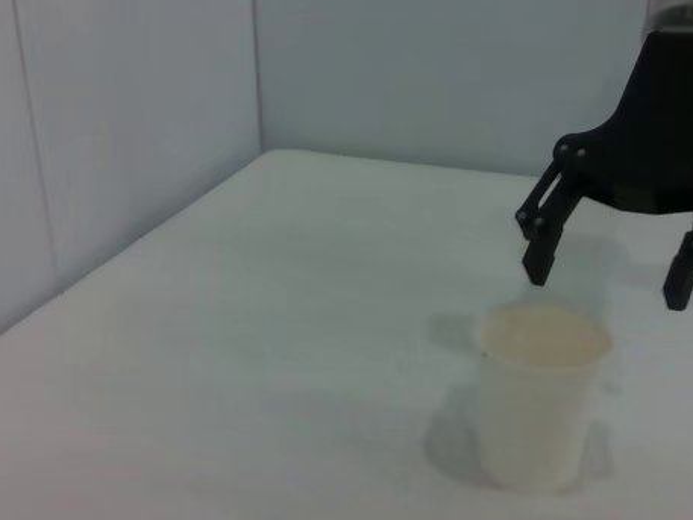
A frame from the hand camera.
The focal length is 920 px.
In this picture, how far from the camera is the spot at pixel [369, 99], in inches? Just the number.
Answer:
37.1
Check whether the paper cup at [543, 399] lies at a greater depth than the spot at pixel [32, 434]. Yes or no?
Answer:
no
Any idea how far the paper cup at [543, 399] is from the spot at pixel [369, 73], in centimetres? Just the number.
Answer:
56.1
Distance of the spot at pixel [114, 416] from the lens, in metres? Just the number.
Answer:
0.532
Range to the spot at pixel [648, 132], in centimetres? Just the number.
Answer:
46.5
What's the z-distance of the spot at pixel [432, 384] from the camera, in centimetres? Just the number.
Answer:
57.1
